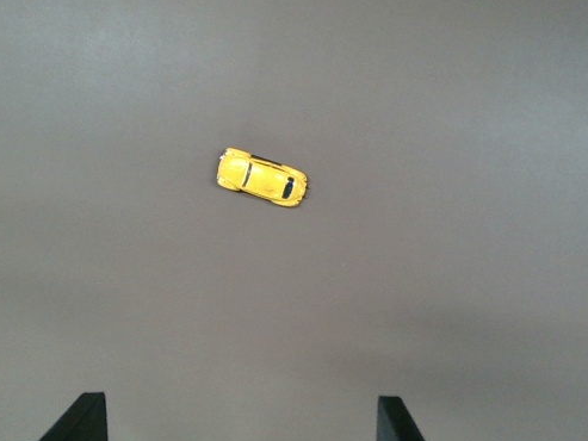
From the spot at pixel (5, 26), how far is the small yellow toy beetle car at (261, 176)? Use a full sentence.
Measured point to point, the spot at pixel (5, 26) and the small yellow toy beetle car at (261, 176) are 36.0cm apart.
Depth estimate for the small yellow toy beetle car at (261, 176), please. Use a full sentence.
In camera coordinates, the small yellow toy beetle car at (261, 176) has a depth of 53.5cm.
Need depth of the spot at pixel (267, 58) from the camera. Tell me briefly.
The spot at pixel (267, 58) sits 54.9cm from the camera.
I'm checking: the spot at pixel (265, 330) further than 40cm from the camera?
yep
